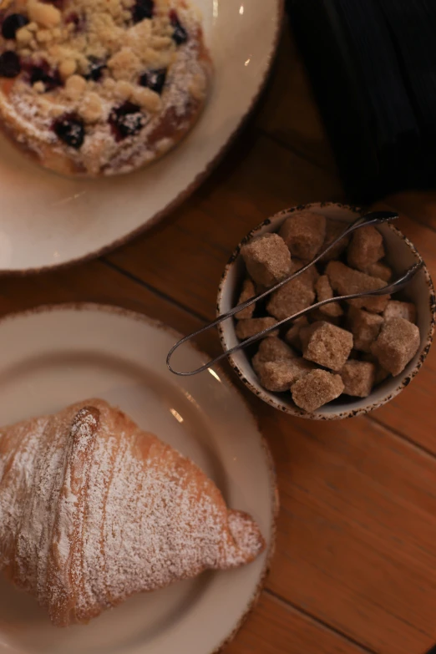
Q1. What length does the metal sugar tong seen at column 259, row 296 have (centimetres)?
A1. 10.5

